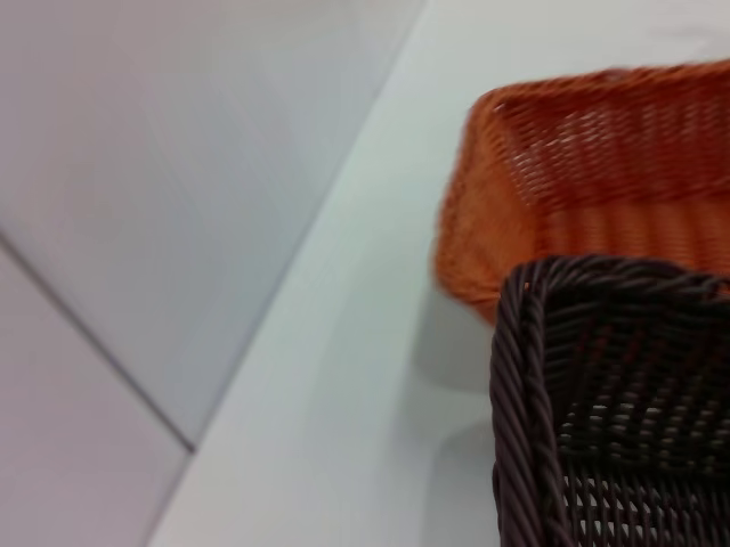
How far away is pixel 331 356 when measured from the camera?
50.7 cm

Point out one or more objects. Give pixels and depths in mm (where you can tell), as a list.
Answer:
- orange basket [593, 184]: 503 mm
- brown basket [605, 399]

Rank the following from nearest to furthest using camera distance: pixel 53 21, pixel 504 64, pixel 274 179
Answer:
pixel 53 21 < pixel 274 179 < pixel 504 64

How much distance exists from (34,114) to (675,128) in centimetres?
39.0

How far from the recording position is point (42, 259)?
0.36 m

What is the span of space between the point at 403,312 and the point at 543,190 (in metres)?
0.14

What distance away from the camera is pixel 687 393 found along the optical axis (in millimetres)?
345

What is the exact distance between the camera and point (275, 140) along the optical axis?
1.789 ft

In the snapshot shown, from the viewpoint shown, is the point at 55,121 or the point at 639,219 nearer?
the point at 55,121

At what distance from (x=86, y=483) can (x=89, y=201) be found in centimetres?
16.4

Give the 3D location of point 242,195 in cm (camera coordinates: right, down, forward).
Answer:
(-8.5, -6.0, 51.4)

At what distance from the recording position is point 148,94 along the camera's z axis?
419mm

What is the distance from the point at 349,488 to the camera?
1.408 feet

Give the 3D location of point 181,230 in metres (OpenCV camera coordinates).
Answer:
(-0.115, -0.030, 0.458)

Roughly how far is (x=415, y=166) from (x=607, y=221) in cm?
18.6

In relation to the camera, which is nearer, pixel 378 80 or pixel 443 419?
pixel 443 419

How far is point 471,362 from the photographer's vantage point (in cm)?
46.7

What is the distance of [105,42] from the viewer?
385 millimetres
